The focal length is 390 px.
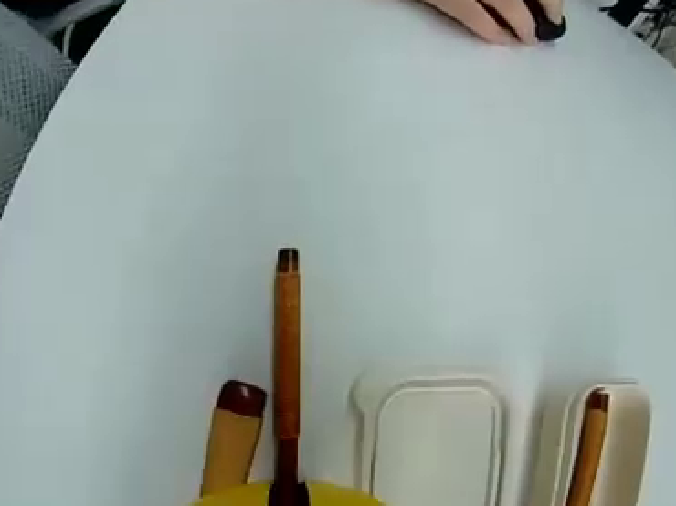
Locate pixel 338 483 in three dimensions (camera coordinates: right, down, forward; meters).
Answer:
(0.002, 0.076, 0.112)

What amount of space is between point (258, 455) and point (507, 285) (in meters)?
0.112

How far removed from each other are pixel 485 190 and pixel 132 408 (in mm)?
162

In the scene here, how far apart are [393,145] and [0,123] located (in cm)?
19.4

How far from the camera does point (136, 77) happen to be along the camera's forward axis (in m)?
0.157

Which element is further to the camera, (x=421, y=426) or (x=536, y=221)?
(x=536, y=221)

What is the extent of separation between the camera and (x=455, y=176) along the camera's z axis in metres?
0.156

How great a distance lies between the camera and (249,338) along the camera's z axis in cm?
12.4

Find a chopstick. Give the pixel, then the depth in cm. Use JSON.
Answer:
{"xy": [285, 433], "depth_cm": 11.1}

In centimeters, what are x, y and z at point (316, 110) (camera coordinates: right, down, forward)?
(-0.7, -6.2, 15.8)

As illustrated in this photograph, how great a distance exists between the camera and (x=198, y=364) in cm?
11.9

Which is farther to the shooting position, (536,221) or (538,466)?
(536,221)

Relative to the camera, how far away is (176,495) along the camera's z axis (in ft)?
0.336

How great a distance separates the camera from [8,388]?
0.104 metres

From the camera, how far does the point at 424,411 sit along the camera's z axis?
0.123m

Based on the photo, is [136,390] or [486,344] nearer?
[136,390]

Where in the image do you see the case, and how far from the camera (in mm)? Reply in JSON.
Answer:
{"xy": [437, 452], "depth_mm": 119}

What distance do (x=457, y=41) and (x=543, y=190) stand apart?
98mm

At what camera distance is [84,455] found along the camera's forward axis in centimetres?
10.2
